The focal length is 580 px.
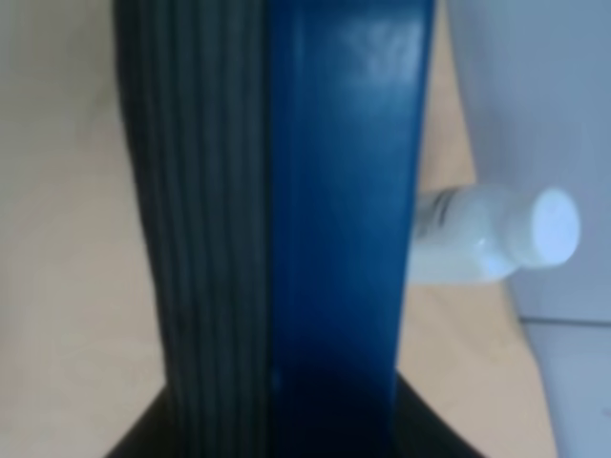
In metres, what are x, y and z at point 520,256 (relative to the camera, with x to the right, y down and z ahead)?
(0.115, 0.008, 0.325)

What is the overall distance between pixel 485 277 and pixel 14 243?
253 mm

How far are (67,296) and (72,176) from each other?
63mm

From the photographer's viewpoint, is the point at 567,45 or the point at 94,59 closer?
the point at 94,59

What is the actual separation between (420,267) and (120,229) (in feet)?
0.587

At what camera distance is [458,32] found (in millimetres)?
480

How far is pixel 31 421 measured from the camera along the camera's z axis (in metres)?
0.292

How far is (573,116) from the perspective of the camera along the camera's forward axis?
1.671 ft

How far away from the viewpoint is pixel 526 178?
51.1 cm

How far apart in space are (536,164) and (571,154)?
0.033 m

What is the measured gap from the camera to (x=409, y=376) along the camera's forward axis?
42.7cm

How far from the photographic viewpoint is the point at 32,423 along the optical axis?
0.960ft

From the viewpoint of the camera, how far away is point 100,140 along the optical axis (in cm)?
31.9

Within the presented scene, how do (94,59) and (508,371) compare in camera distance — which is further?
(508,371)

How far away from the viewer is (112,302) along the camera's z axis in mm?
317

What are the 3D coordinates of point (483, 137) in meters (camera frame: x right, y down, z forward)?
(0.143, -0.086, 0.489)

